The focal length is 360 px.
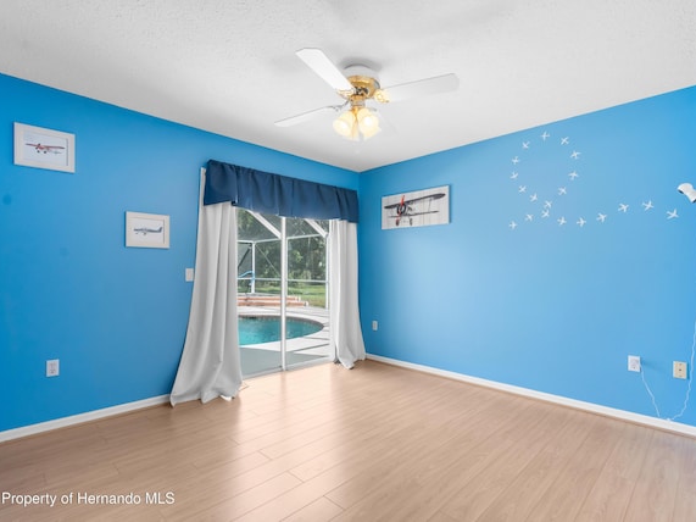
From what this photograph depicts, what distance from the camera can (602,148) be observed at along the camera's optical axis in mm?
3017

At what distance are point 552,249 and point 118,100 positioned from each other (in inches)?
152

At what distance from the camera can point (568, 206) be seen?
10.4ft

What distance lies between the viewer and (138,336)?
9.85ft

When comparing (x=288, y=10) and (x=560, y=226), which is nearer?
(x=288, y=10)

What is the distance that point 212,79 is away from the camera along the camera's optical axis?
2522 millimetres

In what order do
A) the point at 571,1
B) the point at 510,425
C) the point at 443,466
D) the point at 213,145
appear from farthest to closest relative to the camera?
the point at 213,145 → the point at 510,425 → the point at 443,466 → the point at 571,1

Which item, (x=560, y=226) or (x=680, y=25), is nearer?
(x=680, y=25)

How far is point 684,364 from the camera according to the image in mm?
2643

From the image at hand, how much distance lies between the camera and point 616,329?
2933mm

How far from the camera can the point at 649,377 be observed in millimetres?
2785

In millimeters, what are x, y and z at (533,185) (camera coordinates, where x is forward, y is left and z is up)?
(3388, -1729, 701)

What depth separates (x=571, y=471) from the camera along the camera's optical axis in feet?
7.11

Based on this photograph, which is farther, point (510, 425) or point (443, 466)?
point (510, 425)

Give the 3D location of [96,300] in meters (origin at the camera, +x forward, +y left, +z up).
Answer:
(2.80, 1.98, -0.31)

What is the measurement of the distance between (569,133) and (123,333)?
417cm

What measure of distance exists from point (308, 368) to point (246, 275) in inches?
52.9

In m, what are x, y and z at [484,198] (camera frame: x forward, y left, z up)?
(3.72, -1.40, 0.65)

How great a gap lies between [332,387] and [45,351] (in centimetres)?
237

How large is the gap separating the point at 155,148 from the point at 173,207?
1.74 feet

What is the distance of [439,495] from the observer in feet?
6.30

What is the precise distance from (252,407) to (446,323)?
2186 mm

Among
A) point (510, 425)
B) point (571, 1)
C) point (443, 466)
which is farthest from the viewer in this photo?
point (510, 425)
